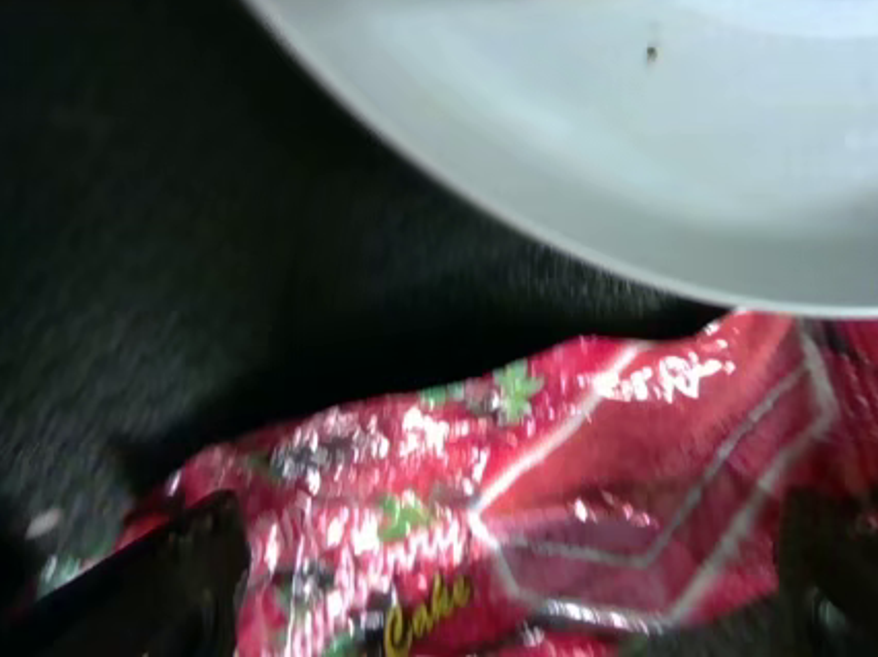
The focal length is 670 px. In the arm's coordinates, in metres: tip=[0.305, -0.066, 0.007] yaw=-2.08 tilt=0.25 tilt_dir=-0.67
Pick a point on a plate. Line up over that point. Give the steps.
Plate: at (841, 128)
Where the gripper would land: (507, 485)
Offset right in the image ≈ 0.049 m
Offset up in the image ≈ 0.056 m
Image right, in the arm's axes = (cos(yaw), sin(yaw)) = (cos(-2.08), sin(-2.08)) = (-0.487, -0.873)
Image up, in the arm's axes = (-sin(yaw), cos(yaw)) = (0.873, -0.487)
Move = offset right × image right + offset up × image up = 0.049 × (-0.487, -0.873) + 0.056 × (0.873, -0.487) = (0.025, -0.070) m
Goal = tip + move = (0.305, -0.066) + (0.025, -0.070) = (0.330, -0.136) m
Distance to move = √(0.025² + (-0.070)²) = 0.074 m
Lined up to begin with (within 0.02 m)? 0.074 ≥ 0.02, so no
